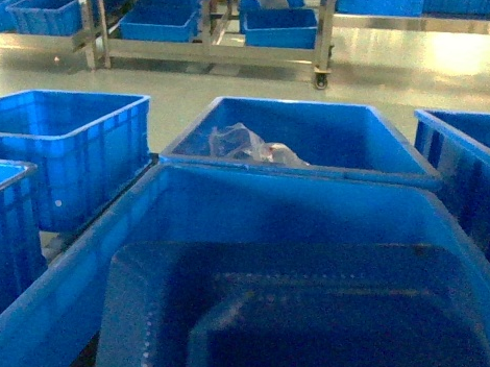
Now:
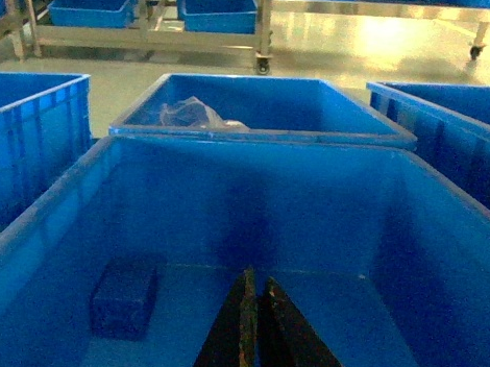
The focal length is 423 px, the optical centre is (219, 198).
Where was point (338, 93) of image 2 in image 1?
[380, 123]
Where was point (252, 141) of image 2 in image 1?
[285, 175]
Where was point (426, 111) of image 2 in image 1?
[466, 147]
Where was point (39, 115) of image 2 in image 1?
[103, 135]
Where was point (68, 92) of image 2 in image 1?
[129, 113]
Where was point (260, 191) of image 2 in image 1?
[289, 219]
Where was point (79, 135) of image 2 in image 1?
[137, 151]
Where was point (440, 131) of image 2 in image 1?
[477, 169]
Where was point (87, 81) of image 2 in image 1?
[147, 102]
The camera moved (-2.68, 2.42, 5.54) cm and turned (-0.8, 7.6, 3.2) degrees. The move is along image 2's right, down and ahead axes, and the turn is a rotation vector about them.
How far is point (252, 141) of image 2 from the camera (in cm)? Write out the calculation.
Match in image 1: (285, 175)
Lens distortion: small
With the camera's turn undone = (285, 175) rotated by (0.8, -7.6, -3.2) degrees = (227, 167)
Parallax in y = 167 - 141 = 26 px
Pixels from centre = 167 - 198 = -31 px
Depth = (focal length * move down - pixels from centre * move ahead) / parallax = (423 * 2.42 - (-31) * 5.54) / 26 = (1023.66 - (-171.74)) / 26 = 1195.4 / 26 = 46.0 cm
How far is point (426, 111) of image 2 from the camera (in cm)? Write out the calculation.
Match in image 1: (466, 147)
Lens distortion: small
With the camera's turn undone = (466, 147) rotated by (0.8, -7.6, -3.2) degrees = (393, 133)
Parallax in x = 393 - 426 = -33 px
Pixels from centre = 393 - 219 = 174 px
Depth = (focal length * move right - pixels from centre * move ahead) / parallax = (423 * (-2.68) - 174 * 5.54) / (-33) = (-1133.64 - 963.96) / (-33) = -2097.6 / (-33) = 63.6 cm
